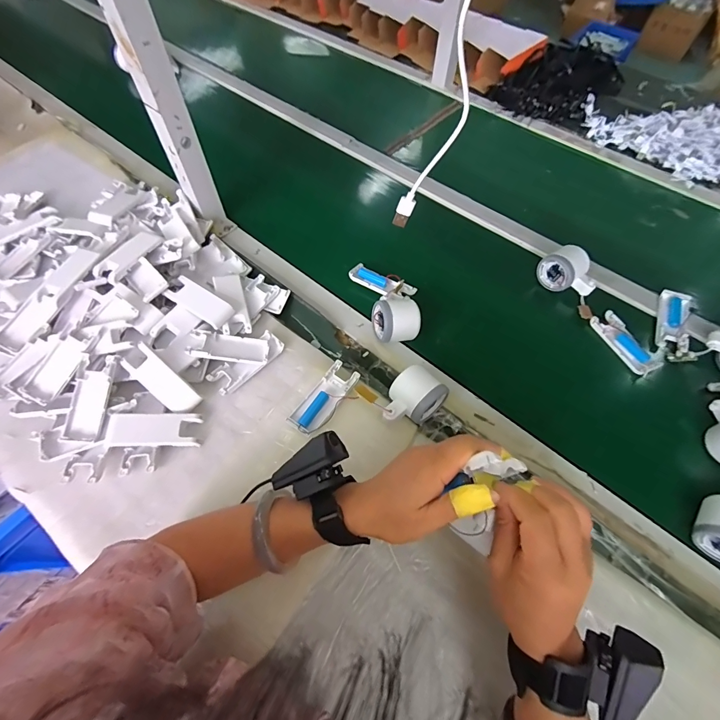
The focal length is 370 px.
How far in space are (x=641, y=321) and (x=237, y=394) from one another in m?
0.602

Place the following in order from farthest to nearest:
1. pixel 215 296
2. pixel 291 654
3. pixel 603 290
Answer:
1. pixel 603 290
2. pixel 215 296
3. pixel 291 654

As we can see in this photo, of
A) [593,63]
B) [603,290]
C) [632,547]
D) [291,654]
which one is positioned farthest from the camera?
[593,63]

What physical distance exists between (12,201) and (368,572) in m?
0.842

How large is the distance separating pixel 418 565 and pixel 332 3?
1452mm

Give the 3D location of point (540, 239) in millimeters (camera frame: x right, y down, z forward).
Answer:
(318, -213, 655)

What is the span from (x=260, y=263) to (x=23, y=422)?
367 millimetres

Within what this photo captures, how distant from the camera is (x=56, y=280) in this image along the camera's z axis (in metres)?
0.501

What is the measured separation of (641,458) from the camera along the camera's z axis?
59.0cm

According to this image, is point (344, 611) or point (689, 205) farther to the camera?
point (689, 205)

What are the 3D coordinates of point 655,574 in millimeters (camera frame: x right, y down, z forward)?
(308, 224, 388)

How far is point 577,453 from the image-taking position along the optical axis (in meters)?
0.677

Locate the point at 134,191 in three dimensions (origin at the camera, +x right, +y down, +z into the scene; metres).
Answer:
(-0.389, -0.290, 0.641)

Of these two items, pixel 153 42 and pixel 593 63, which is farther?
pixel 593 63

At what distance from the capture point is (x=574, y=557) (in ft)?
0.837

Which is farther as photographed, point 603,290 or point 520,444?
point 603,290

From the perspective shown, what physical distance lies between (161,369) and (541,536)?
1.433ft

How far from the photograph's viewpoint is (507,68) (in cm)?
88.5

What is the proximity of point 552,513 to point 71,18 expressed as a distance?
1486 mm

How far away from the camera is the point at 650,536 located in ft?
1.370

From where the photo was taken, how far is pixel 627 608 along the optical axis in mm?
381

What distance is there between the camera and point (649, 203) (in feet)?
2.330

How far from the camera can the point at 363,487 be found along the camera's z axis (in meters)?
0.329
